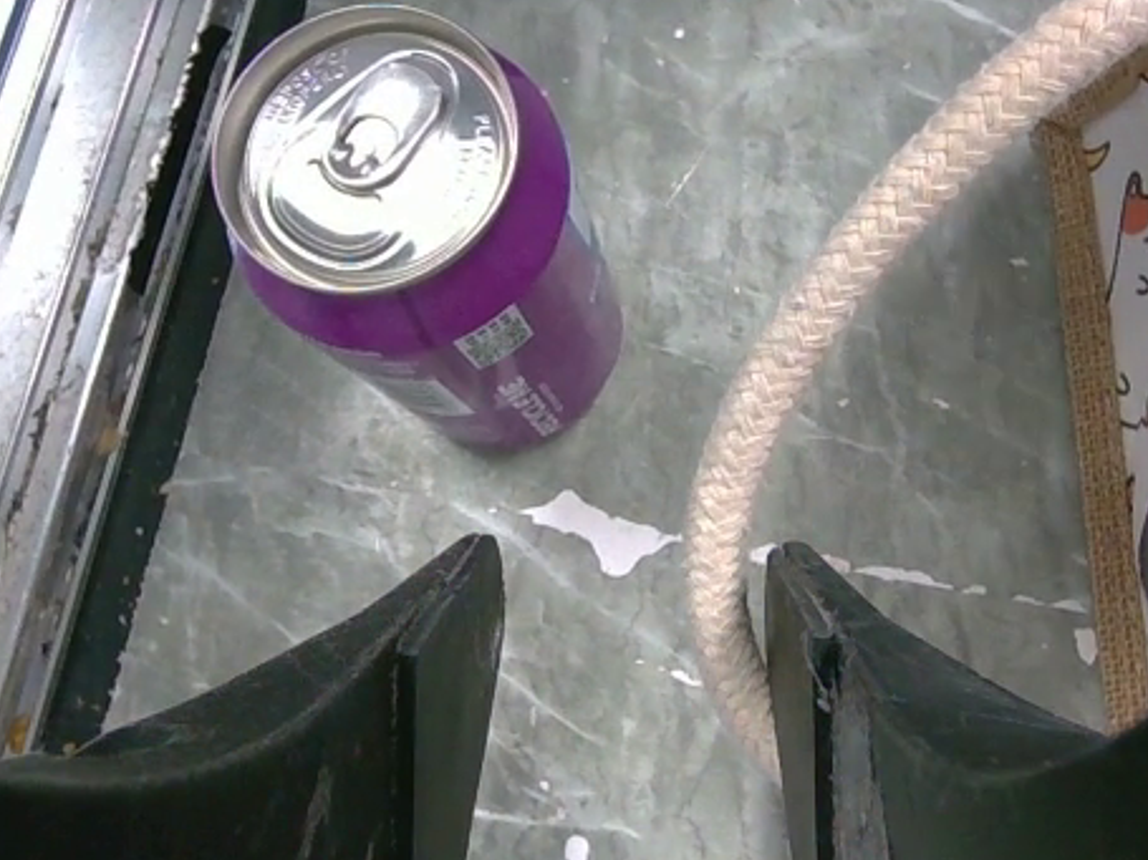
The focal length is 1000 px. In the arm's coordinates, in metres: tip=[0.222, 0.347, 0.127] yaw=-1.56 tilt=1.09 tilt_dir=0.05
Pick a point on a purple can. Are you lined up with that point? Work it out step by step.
Purple can: at (394, 192)
Where the gripper would land, going straight down: (688, 594)
Gap right in the image ≈ -0.044 m
Gap up in the image ≈ 0.060 m
Image right, in the arm's axes = (cos(yaw), sin(yaw)) = (cos(-1.56), sin(-1.56)) = (0.011, -1.000)
Image up, in the arm's axes = (-sin(yaw), cos(yaw)) = (1.000, 0.011)
Move = gap right × image right + gap up × image up = -0.044 × (0.011, -1.000) + 0.060 × (1.000, 0.011) = (0.060, 0.045) m
Target = tip + move = (0.222, 0.347) + (0.060, 0.045) = (0.282, 0.392) m
Distance to move = √(0.060² + 0.045²) = 0.075 m
Lined up (within 0.02 m)? 0.075 ≥ 0.02, so no
